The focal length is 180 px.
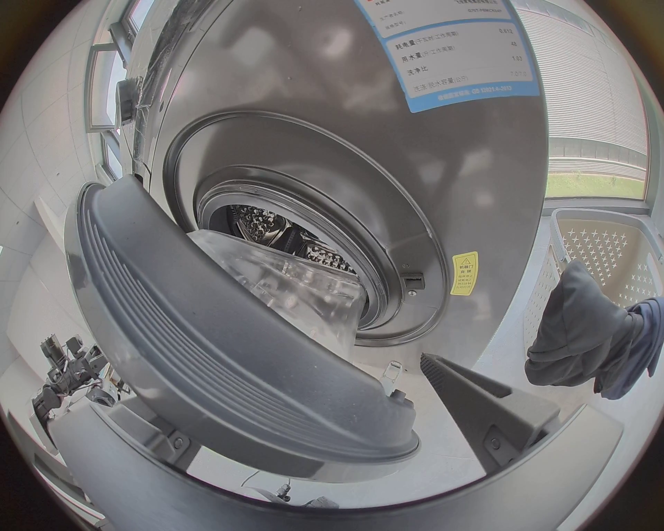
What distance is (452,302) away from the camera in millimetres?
157

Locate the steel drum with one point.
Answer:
[277, 231]

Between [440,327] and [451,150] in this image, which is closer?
[451,150]

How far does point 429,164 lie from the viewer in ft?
0.265

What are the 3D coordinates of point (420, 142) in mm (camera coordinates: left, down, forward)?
(-44, -61, 74)

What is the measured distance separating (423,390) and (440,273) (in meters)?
0.491

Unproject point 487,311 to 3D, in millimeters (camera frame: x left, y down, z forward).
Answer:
(-160, 49, 147)

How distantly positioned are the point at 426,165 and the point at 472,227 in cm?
5.2

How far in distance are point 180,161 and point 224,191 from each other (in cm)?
7.6

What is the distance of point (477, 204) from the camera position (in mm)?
84

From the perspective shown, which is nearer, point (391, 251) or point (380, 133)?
point (380, 133)

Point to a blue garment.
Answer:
(636, 345)

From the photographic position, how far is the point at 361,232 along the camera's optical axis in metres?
0.146

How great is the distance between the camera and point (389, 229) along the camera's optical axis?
0.422 ft

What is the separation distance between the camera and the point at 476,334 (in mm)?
185

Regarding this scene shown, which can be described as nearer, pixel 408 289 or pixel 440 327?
pixel 408 289

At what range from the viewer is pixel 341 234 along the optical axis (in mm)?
154

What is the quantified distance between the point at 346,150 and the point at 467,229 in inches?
3.55

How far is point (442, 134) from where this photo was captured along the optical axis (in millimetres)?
67
